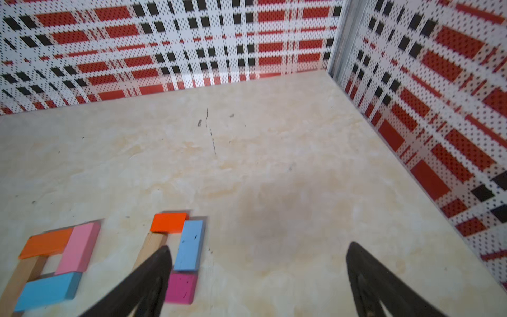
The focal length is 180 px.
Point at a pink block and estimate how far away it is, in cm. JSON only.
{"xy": [78, 250], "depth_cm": 25.0}
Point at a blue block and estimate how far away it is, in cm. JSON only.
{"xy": [192, 233], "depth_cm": 25.9}
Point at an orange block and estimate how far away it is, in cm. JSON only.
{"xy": [168, 222], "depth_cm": 27.2}
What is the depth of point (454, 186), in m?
0.30
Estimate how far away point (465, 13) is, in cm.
25.8
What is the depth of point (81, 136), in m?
0.41
